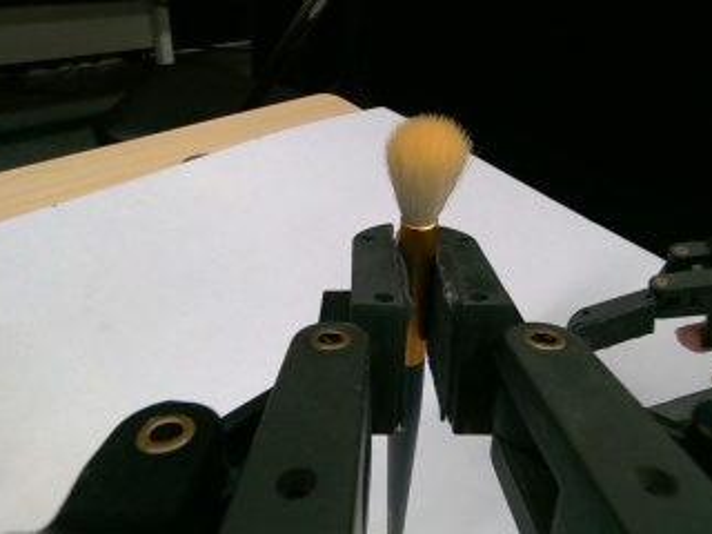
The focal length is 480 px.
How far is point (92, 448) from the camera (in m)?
0.252
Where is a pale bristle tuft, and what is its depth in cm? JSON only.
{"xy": [428, 143], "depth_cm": 9.1}
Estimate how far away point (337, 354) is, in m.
0.072
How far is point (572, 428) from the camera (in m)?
0.057
